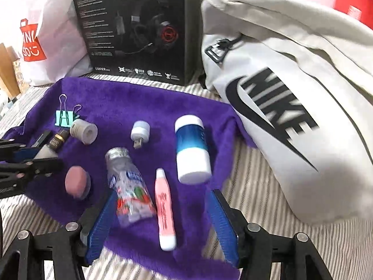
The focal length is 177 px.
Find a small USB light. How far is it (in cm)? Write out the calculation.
Pixel: (139, 132)
Edges: (140, 120), (140, 147)
Size in the image = 147 - 120 = 27 px
Actual size: about 3.5 cm
Depth = focal length * actual size / size in the image = 177 * 3.5 / 27 = 22.9 cm
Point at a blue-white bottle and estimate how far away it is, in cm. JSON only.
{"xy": [193, 149], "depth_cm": 18.1}
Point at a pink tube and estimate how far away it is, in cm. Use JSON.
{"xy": [165, 210], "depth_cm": 17.0}
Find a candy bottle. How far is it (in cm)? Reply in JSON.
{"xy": [131, 190], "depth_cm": 16.0}
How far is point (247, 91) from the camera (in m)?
0.176
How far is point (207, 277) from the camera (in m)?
0.115
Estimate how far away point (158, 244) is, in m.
0.159
